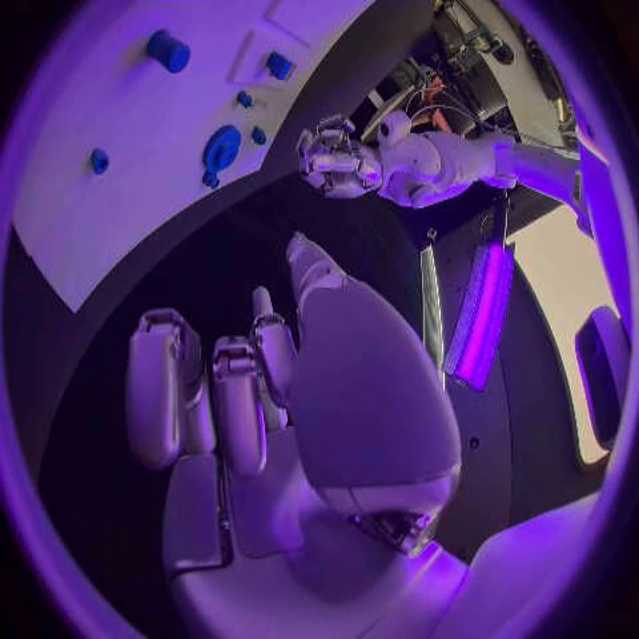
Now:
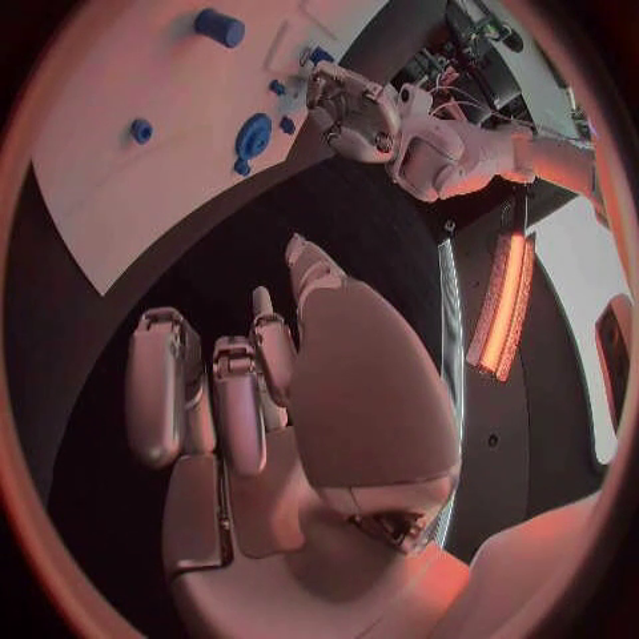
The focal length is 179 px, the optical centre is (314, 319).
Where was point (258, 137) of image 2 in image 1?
[227, 149]
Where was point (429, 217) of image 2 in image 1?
[410, 224]
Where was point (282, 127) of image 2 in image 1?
[253, 137]
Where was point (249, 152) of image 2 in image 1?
[217, 164]
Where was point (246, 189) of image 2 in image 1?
[217, 201]
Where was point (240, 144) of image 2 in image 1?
[207, 157]
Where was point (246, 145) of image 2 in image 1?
[214, 158]
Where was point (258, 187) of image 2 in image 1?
[230, 198]
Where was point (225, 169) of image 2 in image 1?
[193, 183]
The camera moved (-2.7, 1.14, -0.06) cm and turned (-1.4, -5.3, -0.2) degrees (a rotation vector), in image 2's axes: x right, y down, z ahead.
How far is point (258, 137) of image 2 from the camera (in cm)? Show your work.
In image 1: (227, 149)
Lens distortion: too large to triangulate
Estimated depth ≈ 18.8 cm
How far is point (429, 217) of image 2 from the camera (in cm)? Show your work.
In image 1: (410, 224)
Lens distortion: too large to triangulate
Estimated depth ≈ 197.6 cm
